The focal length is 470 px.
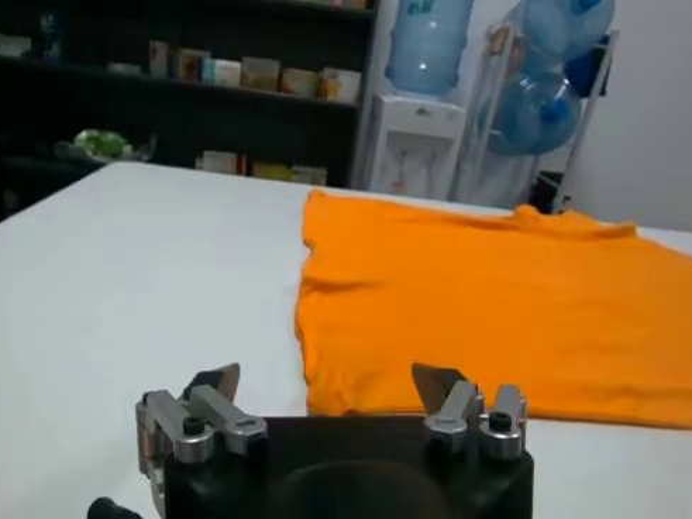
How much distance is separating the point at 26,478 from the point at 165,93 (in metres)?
1.940

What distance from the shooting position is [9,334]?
0.280 m

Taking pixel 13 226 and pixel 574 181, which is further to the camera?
pixel 574 181

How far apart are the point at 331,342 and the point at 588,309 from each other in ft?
0.863

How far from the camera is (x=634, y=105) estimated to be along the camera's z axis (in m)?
2.000

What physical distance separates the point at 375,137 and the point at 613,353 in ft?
4.583

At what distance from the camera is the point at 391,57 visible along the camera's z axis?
65.66 inches

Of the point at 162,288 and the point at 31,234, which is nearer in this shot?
the point at 162,288

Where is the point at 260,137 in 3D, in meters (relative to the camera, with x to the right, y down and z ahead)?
(-0.367, -0.516, 1.956)

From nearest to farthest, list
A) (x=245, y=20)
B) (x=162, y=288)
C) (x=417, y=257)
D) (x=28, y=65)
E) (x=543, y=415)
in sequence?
(x=543, y=415) → (x=162, y=288) → (x=417, y=257) → (x=28, y=65) → (x=245, y=20)

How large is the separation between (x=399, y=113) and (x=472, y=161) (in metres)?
0.472

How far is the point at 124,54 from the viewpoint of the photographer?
1.818 metres

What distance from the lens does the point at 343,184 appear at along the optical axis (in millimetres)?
2033

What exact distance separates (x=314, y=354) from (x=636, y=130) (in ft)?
7.222

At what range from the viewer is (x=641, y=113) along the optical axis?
6.608 feet

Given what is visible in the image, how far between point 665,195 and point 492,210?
184.5cm

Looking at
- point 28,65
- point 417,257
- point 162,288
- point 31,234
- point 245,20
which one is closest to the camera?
point 162,288

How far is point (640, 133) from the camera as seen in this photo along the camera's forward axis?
2.043m

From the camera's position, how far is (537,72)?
1692 mm

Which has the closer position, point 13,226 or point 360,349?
point 360,349

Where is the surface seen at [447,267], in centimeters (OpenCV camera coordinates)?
(10.3, 0.8, 49.1)

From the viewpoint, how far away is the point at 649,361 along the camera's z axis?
37.4 centimetres

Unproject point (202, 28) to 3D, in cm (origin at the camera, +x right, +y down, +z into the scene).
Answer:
(-57.0, -91.0, 180.3)
